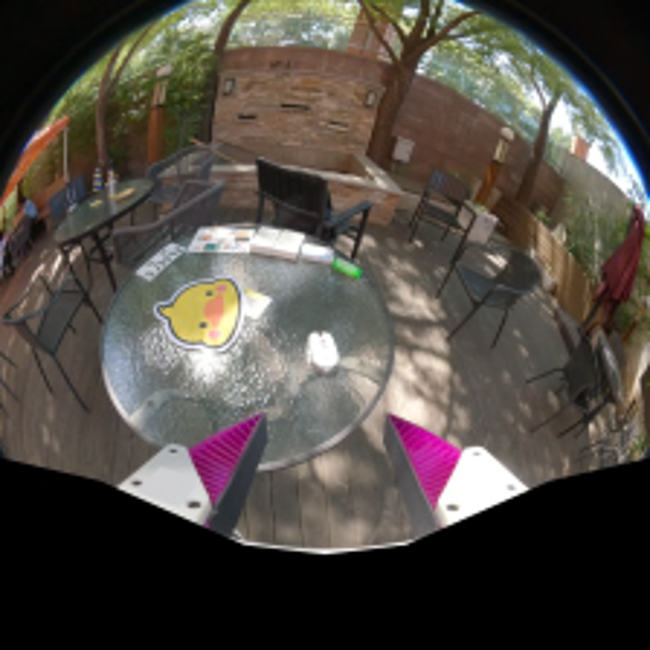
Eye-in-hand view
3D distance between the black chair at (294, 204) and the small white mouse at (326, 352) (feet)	3.2
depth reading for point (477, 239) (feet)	10.4
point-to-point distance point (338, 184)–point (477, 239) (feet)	7.7
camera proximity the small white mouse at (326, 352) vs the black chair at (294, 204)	small white mouse
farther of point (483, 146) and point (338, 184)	point (483, 146)
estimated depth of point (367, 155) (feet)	11.7
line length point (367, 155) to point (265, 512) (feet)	15.3
